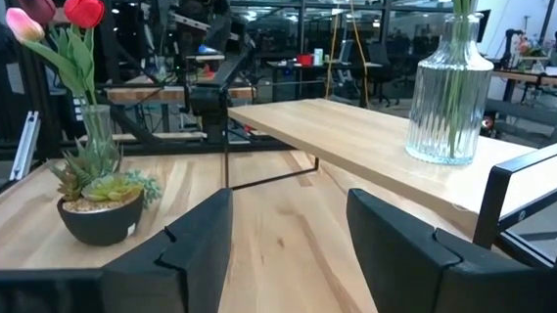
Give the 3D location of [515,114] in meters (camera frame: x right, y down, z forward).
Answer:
(2.169, -0.382, 2.962)

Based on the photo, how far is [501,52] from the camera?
3.52 metres

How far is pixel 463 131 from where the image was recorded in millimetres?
278

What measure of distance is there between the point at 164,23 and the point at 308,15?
171.73 inches

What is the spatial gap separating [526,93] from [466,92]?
3959mm

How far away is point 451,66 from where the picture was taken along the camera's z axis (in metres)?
0.26

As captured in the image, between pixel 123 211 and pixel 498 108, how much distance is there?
3563 millimetres

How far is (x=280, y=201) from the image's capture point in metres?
0.52

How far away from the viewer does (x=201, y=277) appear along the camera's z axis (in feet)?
0.23

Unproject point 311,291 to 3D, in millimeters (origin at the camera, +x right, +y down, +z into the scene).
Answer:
(35, 143, 339)

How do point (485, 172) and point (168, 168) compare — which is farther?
point (168, 168)

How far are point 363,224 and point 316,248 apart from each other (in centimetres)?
33.1

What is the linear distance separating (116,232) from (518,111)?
3.52m

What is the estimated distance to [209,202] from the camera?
0.09m

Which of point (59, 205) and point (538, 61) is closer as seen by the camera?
point (59, 205)

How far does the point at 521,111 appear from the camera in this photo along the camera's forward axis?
9.569 feet

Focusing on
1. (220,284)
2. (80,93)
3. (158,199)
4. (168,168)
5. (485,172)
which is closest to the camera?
(220,284)

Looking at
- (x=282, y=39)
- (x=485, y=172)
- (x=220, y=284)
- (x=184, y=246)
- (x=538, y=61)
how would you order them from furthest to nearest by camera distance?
(x=282, y=39) → (x=538, y=61) → (x=485, y=172) → (x=220, y=284) → (x=184, y=246)

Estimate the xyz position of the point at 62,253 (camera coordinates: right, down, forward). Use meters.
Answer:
(-0.265, 0.119, 0.379)

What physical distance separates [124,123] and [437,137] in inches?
24.50

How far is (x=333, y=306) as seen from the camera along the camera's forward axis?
322 millimetres

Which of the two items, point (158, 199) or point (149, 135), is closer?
point (158, 199)

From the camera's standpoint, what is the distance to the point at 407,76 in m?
4.94
